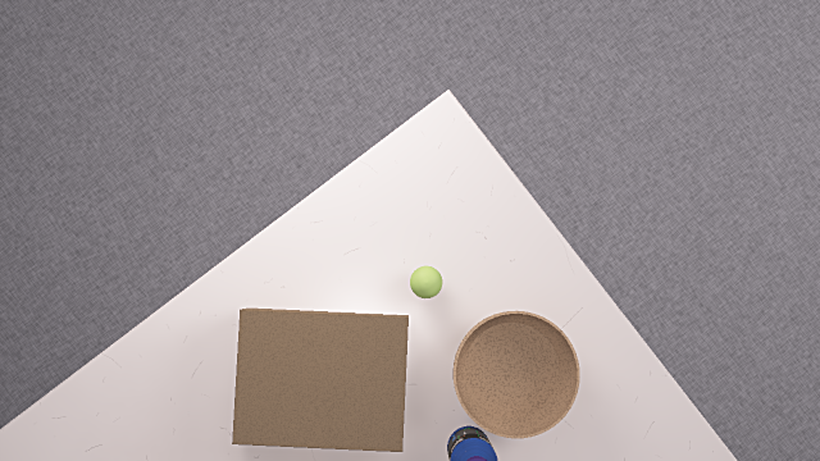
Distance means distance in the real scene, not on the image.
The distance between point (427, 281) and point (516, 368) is 6.2 inches.
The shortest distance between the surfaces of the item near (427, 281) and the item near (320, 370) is 1.0 inches.
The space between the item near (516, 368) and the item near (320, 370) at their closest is 2.2 inches.
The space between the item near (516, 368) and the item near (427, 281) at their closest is 2.3 inches.
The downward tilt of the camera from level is 87°.
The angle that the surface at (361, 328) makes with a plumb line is 90°.
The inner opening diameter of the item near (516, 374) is 5.6 inches.
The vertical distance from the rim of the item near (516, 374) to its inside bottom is 1.9 inches.
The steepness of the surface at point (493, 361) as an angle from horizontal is 0°.
